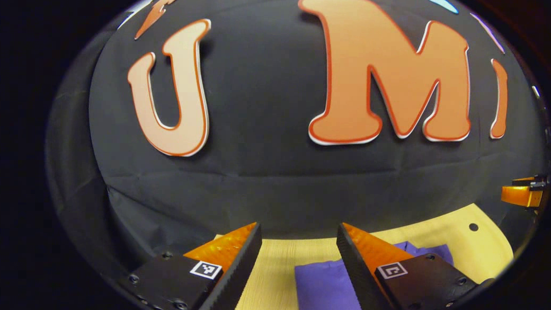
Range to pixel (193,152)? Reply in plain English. The z-distance from the camera to pixel (193,152) is 34.8 centimetres.
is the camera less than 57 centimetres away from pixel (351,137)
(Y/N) Y
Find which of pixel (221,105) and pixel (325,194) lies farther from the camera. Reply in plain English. Seen from the camera, of pixel (221,105) and pixel (325,194) the further one is pixel (325,194).
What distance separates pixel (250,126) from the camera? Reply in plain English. Pixel (250,126) sits 29.6 centimetres from the camera.
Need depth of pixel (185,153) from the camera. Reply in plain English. The camera's distance to pixel (185,153) comes out to 35.4 centimetres.
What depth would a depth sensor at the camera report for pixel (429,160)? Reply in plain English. Pixel (429,160) has a depth from the camera of 26.5 centimetres.
